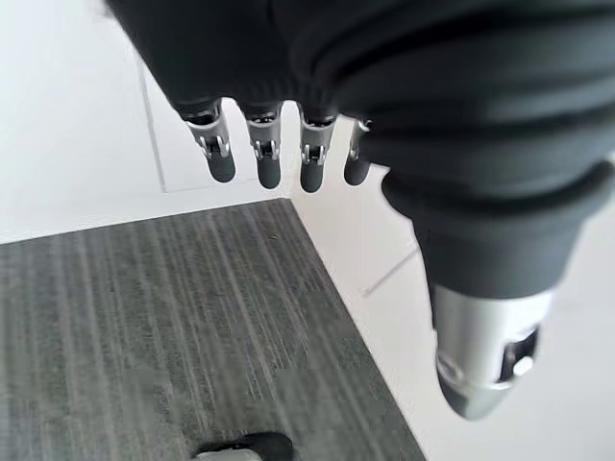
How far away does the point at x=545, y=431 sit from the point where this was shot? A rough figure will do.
~40 centimetres.
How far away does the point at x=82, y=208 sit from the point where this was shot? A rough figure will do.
~69 centimetres.
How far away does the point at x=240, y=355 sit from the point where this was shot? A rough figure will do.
~65 centimetres.
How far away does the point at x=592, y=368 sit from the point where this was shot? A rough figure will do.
~34 centimetres.
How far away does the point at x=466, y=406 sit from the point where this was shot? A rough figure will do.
~8 centimetres.
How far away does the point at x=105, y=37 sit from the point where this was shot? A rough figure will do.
~45 centimetres.
